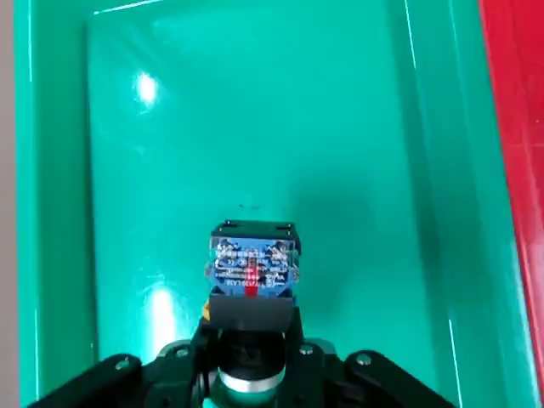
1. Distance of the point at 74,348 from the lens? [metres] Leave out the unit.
0.197
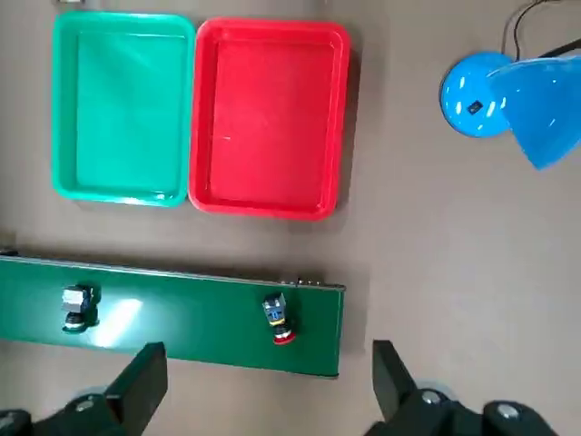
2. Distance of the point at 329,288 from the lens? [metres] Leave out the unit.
0.584
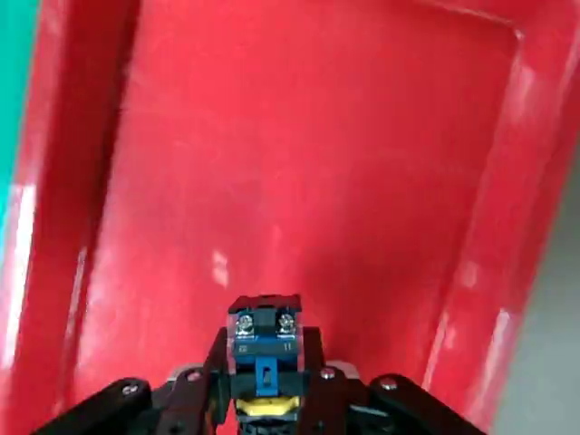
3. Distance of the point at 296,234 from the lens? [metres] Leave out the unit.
0.200
